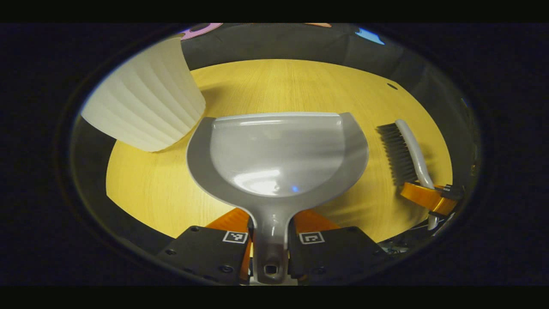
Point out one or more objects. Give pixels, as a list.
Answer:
- grey dustpan (276, 159)
- white ribbed garbage bin (146, 94)
- yellow wooden worktop (300, 81)

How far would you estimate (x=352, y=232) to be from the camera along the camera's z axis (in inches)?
2.49

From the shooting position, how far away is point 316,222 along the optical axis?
0.089 meters

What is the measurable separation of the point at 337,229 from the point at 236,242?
0.064m

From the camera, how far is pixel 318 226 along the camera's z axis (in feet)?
0.275

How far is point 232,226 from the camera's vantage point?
0.084 meters

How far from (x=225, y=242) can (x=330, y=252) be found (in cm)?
5.9

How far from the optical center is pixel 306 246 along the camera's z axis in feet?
0.190

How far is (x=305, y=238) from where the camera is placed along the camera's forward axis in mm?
65

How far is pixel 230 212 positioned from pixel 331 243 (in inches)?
3.43

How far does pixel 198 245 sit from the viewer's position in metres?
0.052

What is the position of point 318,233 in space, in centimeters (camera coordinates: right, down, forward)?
(2.8, 5.5, 6.9)

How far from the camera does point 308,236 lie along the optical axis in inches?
2.64

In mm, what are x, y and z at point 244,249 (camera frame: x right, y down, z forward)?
(-16, 58, 56)
